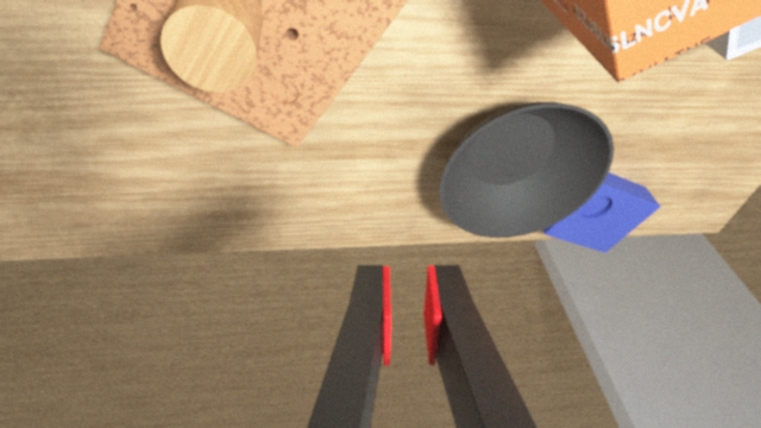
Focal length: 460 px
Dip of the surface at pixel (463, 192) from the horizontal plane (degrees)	48
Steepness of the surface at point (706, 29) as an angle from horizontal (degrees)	0
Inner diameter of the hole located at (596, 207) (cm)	2.8
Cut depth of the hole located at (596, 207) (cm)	0.5
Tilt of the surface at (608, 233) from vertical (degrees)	90
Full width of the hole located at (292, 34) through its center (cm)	0.8
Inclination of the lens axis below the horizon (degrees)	44
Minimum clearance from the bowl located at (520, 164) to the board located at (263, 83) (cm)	9.1
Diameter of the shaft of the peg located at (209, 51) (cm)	4.7
